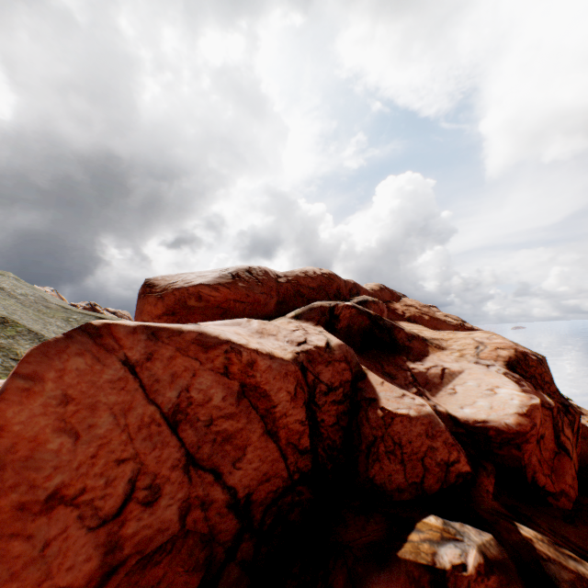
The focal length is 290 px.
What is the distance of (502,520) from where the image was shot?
12.6m

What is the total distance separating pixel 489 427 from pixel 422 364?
5.94 meters

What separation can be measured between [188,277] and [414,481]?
71.2 feet

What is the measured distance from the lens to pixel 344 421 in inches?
637

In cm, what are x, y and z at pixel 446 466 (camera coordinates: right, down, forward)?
(725, 817, 1394)

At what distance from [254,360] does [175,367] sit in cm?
350

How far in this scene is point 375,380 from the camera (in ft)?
56.9

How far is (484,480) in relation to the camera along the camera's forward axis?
14.3 m

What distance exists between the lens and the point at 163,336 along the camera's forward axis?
42.3ft

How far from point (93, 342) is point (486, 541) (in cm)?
1623

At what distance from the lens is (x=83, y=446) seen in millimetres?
9250

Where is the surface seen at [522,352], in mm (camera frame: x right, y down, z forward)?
(17230, 4403, 22188)

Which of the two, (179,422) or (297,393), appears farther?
(297,393)

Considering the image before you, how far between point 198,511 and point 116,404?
17.5 feet

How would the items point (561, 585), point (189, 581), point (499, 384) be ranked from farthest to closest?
1. point (499, 384)
2. point (561, 585)
3. point (189, 581)

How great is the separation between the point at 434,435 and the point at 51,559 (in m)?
15.0

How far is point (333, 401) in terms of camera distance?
16.2 metres

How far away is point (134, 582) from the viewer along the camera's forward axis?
9195 mm

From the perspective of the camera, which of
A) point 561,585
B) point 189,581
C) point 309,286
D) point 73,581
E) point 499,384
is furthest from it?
point 309,286

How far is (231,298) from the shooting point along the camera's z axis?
953 inches

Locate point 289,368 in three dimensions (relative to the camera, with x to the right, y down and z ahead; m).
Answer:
(-0.22, 3.89, 15.29)

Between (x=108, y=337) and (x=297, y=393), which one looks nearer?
(x=108, y=337)

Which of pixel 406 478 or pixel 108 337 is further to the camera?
pixel 406 478
